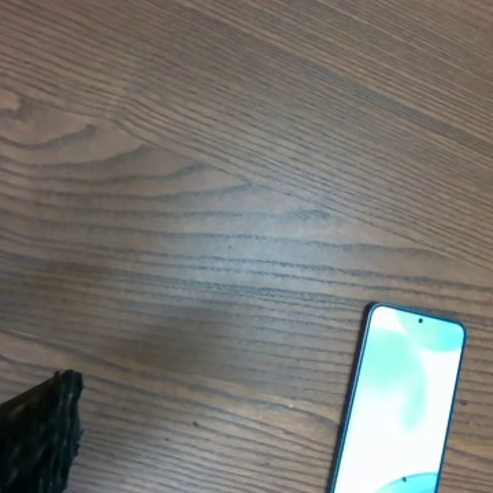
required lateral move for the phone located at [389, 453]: right
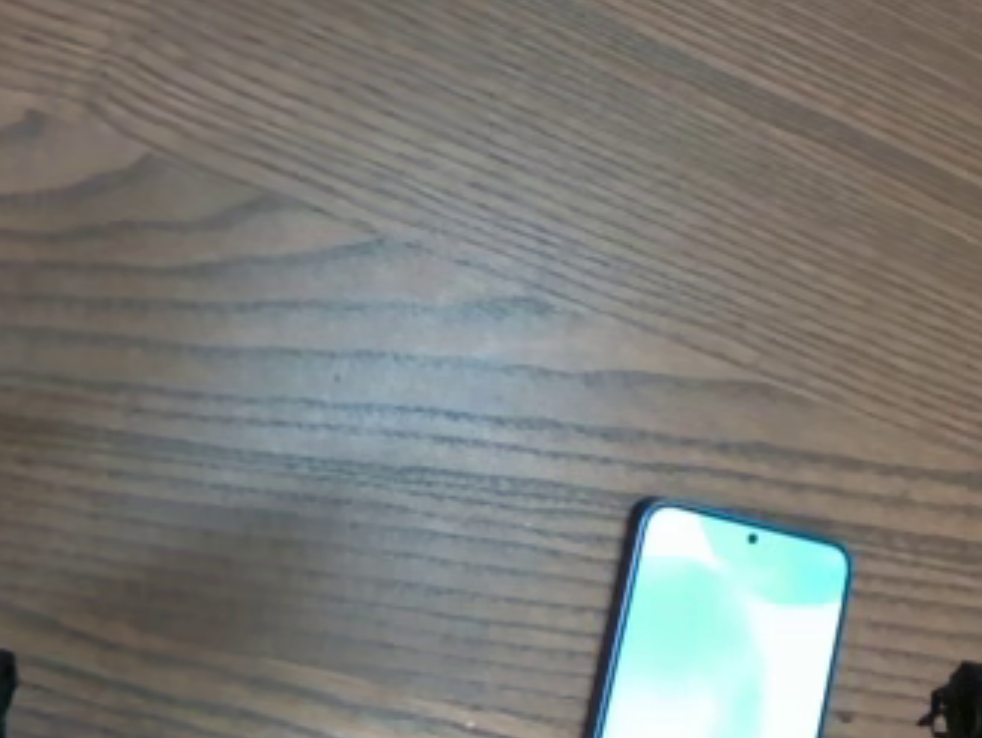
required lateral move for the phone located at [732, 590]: right
